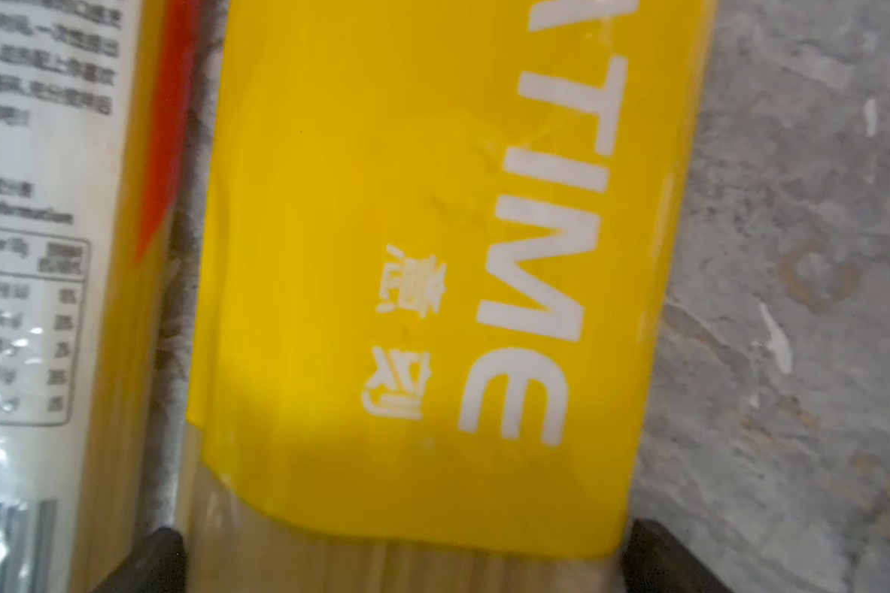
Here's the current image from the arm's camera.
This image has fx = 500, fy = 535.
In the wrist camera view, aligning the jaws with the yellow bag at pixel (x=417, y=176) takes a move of 0.1 in to the right and 2.6 in up.
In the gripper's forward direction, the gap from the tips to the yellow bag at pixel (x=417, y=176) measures 0.3 in.
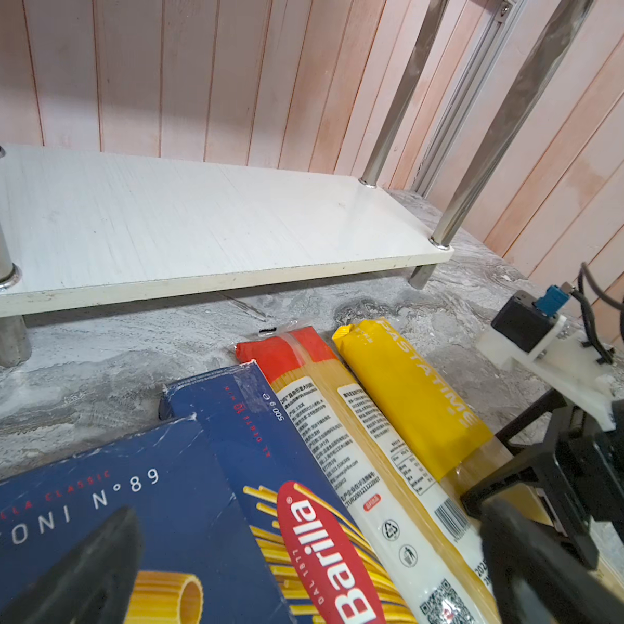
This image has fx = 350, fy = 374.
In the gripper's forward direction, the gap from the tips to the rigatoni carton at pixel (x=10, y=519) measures 1.0 in.
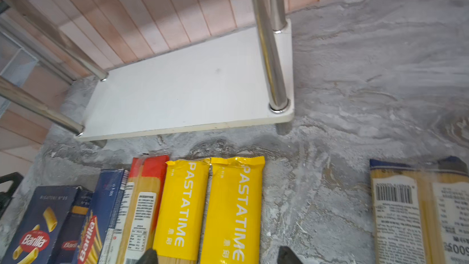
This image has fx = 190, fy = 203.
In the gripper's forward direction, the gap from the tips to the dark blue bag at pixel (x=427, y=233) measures 3.0 in.
